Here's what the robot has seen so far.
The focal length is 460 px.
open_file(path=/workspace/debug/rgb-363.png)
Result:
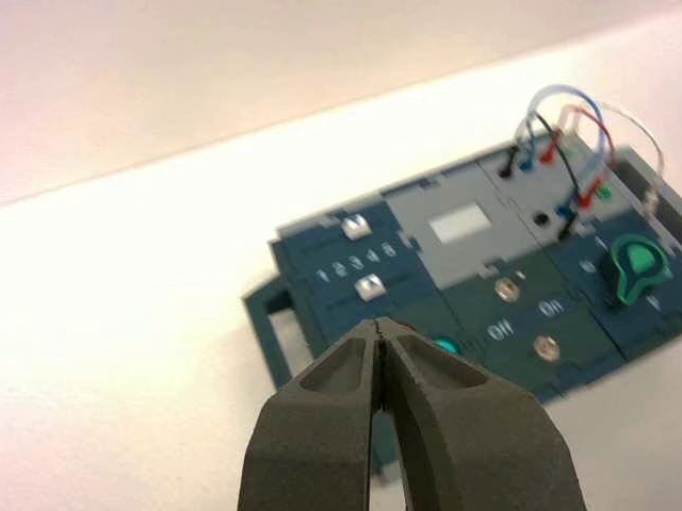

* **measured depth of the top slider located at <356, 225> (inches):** 15.7
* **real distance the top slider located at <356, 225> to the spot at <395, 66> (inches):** 10.7
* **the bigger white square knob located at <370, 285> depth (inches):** 14.3
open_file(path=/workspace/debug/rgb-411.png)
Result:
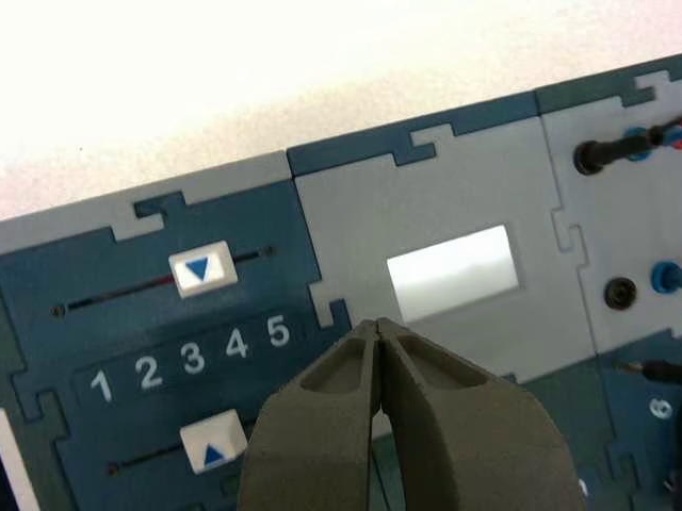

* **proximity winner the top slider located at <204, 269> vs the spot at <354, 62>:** top slider located at <204, 269>
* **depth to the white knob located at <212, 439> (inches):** 5.7
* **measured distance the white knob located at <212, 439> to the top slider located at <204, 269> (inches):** 2.1
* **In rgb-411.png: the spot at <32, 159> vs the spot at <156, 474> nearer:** spot at <156, 474>
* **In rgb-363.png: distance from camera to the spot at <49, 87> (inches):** 17.0
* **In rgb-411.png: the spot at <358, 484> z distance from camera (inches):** 2.7
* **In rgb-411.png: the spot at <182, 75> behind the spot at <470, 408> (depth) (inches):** 6.1
